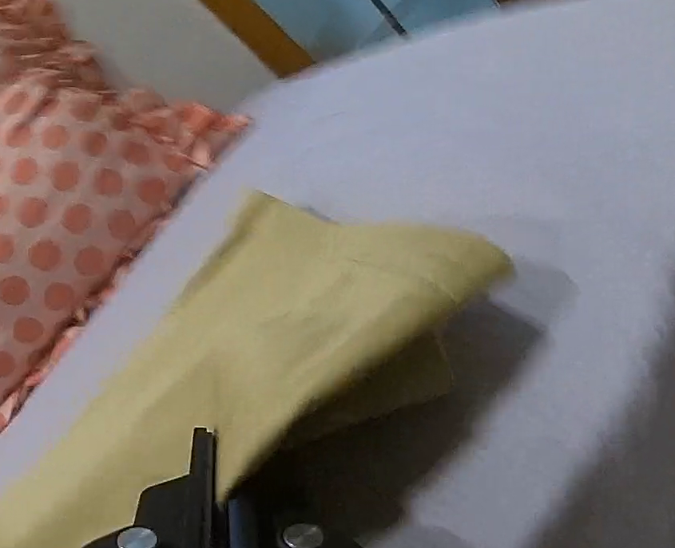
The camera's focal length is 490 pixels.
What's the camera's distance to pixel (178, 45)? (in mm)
613
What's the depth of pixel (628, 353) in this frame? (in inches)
3.7
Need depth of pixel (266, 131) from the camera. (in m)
0.422
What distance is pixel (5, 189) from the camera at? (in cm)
37.0
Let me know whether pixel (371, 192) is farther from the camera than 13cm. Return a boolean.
true
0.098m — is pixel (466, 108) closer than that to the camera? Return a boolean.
false
